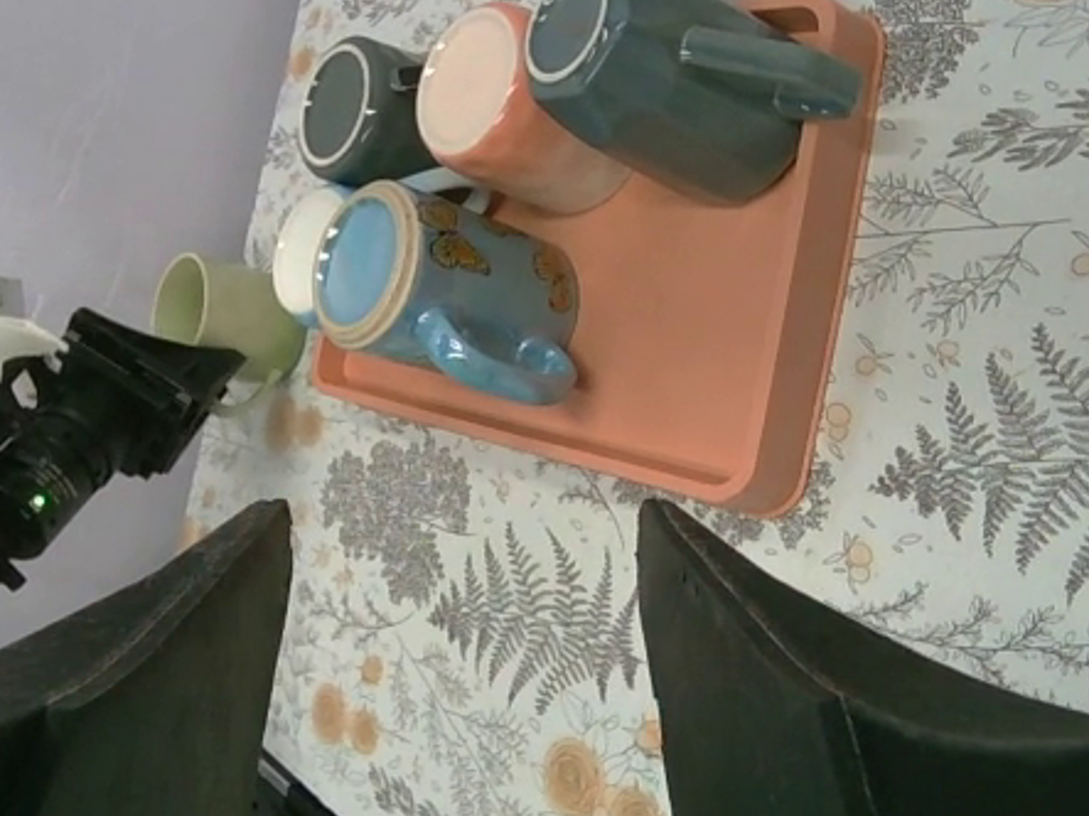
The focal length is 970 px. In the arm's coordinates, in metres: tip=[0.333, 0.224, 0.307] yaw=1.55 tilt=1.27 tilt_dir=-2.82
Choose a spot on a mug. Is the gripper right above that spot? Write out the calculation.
Mug: pixel (433, 286)
Where the gripper would land: (1071, 586)
Error right in the picture ≈ -0.211 m
Error up in the picture ≈ 0.139 m
Picture right, in the arm's axes = (cos(yaw), sin(yaw)) = (cos(1.55), sin(1.55)) = (0.021, 1.000)
Picture up, in the arm's axes = (-sin(yaw), cos(yaw)) = (-1.000, 0.021)
Move = error right · picture right + error up · picture up = -0.211 · (0.021, 1.000) + 0.139 · (-1.000, 0.021) = (-0.143, -0.208) m
Goal = tip + move = (0.333, 0.224) + (-0.143, -0.208) = (0.190, 0.016) m
Distance to move = √((-0.143)² + (-0.208)²) = 0.252 m
Lined up (within 0.02 m)? 0.252 ≥ 0.02, so no
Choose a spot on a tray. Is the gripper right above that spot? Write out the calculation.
Tray: pixel (706, 301)
Where the gripper would land: (1071, 586)
Error right in the picture ≈ -0.131 m
Error up in the picture ≈ 0.135 m
Picture right, in the arm's axes = (cos(yaw), sin(yaw)) = (cos(1.55), sin(1.55)) = (0.021, 1.000)
Picture up, in the arm's axes = (-sin(yaw), cos(yaw)) = (-1.000, 0.021)
Move = error right · picture right + error up · picture up = -0.131 · (0.021, 1.000) + 0.135 · (-1.000, 0.021) = (-0.138, -0.128) m
Goal = tip + move = (0.333, 0.224) + (-0.138, -0.128) = (0.195, 0.096) m
Distance to move = √((-0.138)² + (-0.128)²) = 0.188 m
Lined up (within 0.02 m)? 0.188 ≥ 0.02, so no
